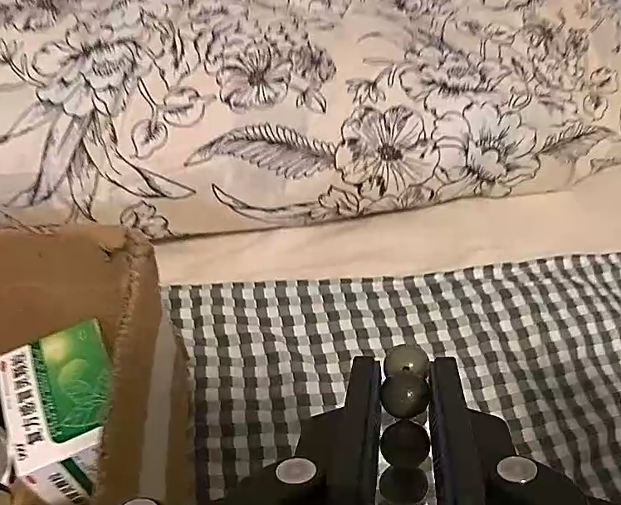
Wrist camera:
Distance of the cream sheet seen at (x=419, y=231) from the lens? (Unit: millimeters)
around 505 mm
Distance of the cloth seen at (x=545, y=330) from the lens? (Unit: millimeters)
around 390 mm
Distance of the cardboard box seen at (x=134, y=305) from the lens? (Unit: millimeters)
around 232 mm
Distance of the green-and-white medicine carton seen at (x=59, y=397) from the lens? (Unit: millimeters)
around 262 mm
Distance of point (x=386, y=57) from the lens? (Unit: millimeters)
around 495 mm
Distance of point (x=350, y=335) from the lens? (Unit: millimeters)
around 407 mm
